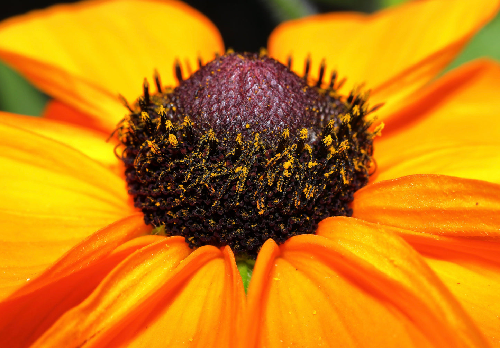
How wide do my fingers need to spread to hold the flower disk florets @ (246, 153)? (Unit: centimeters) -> Just about 1.9 cm.
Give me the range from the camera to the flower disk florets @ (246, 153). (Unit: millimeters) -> 54 mm, roughly.
